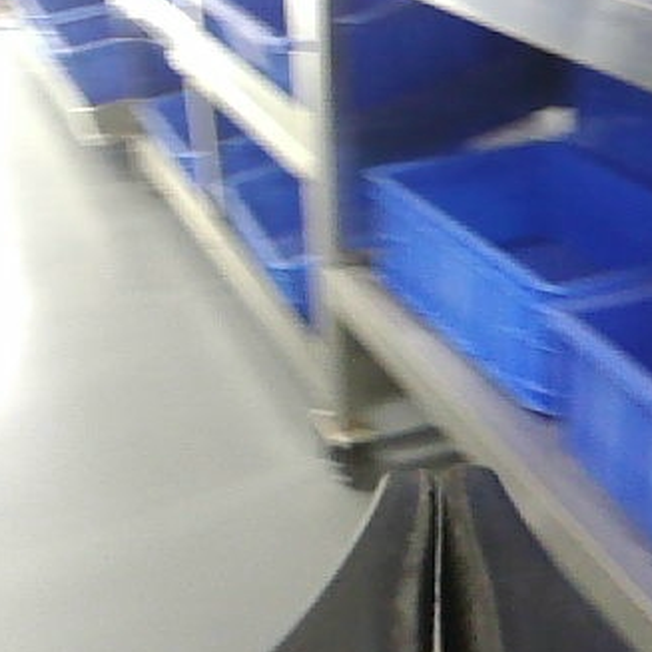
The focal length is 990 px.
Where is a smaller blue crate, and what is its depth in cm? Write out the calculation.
Position in the image: (597, 242)
Edge pixels: (451, 340), (605, 164)
Size in the image = √((605 − 451)² + (340 − 164)²) = 234 px
Actual size ≈ 29.1 cm
Distance = focal length × actual size ÷ size in the image = 990 × 29.1 ÷ 234 = 123.1 cm
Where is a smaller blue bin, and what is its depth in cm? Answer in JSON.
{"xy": [264, 202], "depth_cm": 212.0}
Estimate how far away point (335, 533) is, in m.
1.559
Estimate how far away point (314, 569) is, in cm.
148.8
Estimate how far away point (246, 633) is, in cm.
137.7
